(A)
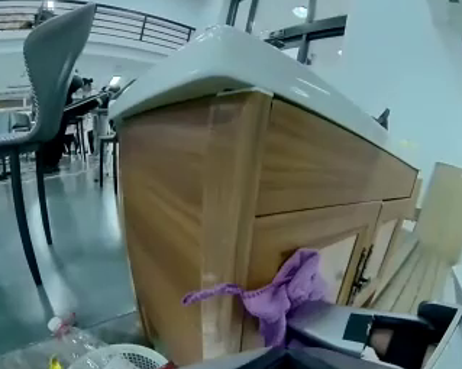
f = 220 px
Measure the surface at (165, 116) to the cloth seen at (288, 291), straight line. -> approx. 7.4 in
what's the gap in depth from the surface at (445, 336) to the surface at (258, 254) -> approx. 3.7 in
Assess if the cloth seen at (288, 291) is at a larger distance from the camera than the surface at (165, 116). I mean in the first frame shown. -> no
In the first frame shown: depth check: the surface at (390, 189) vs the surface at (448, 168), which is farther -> the surface at (448, 168)
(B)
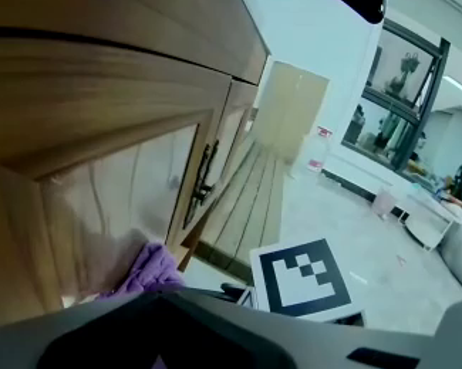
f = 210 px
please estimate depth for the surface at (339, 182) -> approx. 100.6 in
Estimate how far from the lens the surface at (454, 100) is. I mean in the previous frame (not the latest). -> approx. 62.4 in
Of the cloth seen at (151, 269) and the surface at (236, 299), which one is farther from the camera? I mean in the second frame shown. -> the cloth seen at (151, 269)
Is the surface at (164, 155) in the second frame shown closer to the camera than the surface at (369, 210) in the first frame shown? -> yes
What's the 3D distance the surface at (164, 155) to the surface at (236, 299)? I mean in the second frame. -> approx. 4.9 in
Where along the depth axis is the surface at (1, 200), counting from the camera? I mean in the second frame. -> approx. 1.6 in
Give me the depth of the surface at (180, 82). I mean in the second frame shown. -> approx. 5.0 in
